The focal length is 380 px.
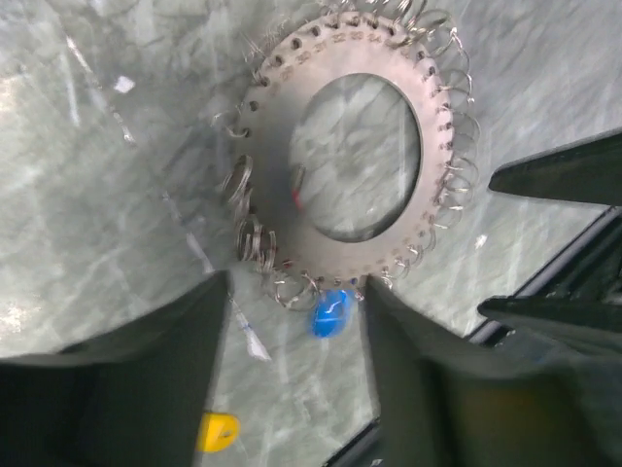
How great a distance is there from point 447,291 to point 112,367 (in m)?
0.249

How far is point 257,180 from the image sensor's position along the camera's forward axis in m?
0.179

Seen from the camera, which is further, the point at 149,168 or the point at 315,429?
the point at 315,429

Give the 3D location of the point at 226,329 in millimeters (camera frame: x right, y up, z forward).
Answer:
(-42, -47, 193)

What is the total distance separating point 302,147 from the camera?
0.187 meters

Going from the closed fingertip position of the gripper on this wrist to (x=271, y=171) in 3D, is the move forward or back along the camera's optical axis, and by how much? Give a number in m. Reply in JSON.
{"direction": "forward", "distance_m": 0.032}

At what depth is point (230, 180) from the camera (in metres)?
0.173

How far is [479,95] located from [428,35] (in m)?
0.056

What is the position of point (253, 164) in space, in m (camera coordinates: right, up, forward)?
(-0.026, 0.033, 0.176)

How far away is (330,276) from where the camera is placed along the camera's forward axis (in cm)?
21.7

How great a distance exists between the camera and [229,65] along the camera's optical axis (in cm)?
16.0

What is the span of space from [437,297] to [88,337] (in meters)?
0.215

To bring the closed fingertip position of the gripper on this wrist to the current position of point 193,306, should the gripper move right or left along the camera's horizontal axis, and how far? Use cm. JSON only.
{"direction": "left", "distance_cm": 2.6}

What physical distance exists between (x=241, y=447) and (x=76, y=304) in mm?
127

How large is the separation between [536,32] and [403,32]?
0.114 metres

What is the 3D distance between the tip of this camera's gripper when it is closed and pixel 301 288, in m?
0.061

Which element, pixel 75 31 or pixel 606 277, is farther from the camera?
pixel 606 277

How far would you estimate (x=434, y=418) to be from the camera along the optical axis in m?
0.061

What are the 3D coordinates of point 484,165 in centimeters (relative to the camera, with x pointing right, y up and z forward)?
(11.8, 4.7, 25.6)

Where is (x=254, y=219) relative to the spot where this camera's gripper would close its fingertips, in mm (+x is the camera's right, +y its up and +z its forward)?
(-21, 26, 34)

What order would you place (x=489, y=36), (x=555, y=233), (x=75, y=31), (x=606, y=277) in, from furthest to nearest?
(x=606, y=277), (x=555, y=233), (x=489, y=36), (x=75, y=31)

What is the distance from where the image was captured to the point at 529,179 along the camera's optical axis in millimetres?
143

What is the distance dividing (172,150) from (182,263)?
50 millimetres

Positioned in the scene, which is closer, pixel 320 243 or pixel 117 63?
pixel 117 63

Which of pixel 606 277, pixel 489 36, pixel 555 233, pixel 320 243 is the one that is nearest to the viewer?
pixel 320 243

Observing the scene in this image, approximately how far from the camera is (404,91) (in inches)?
8.09

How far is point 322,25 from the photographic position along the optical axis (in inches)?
6.86
